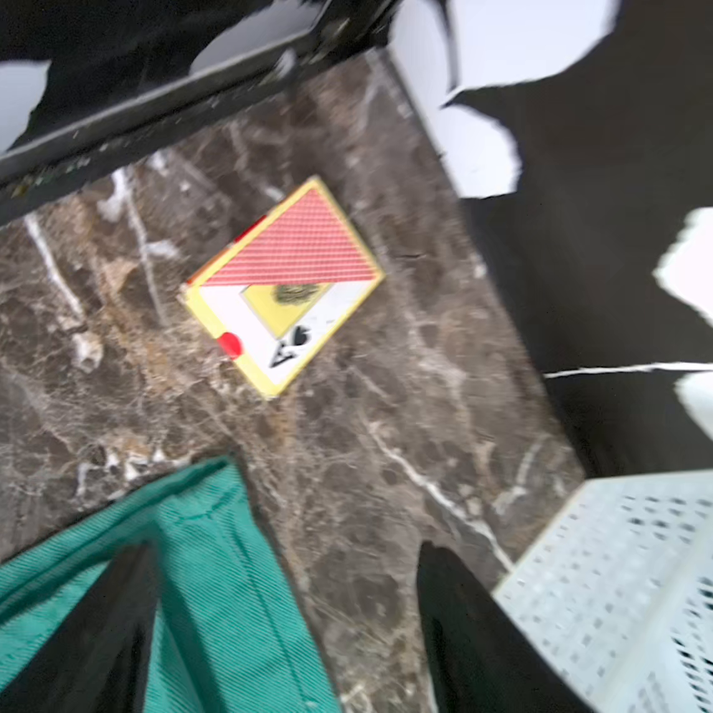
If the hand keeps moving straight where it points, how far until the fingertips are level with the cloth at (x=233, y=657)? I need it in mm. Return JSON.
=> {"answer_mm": 52}
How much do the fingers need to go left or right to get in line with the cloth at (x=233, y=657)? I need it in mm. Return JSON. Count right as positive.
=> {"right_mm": -31}
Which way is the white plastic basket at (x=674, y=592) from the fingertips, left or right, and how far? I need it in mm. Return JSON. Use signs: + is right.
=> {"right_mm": 167}
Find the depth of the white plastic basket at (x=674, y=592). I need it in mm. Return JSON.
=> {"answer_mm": 185}
